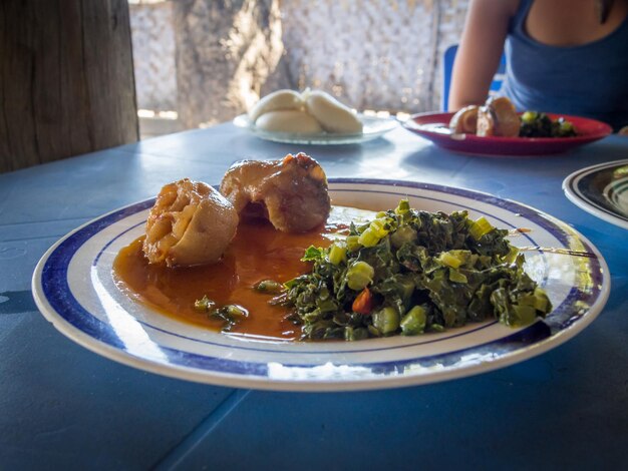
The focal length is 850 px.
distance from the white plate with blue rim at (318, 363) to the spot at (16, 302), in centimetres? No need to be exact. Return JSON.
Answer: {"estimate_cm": 20}
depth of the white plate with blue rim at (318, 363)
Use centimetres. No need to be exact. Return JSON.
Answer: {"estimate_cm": 39}
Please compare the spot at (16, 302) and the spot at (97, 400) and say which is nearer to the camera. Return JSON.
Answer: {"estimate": "spot at (97, 400)"}
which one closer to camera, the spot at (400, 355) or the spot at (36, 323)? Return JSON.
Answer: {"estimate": "spot at (400, 355)"}
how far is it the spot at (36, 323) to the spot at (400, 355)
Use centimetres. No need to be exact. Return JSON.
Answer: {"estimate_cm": 21}
